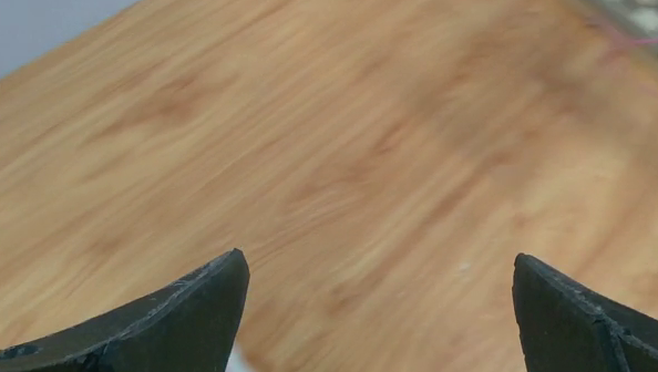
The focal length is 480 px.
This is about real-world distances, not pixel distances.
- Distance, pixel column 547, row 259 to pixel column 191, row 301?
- 42.1 cm.
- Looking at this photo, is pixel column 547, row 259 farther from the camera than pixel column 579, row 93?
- No.
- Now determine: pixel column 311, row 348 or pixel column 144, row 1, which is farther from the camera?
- Pixel column 144, row 1.
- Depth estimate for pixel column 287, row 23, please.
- 59.1 cm.
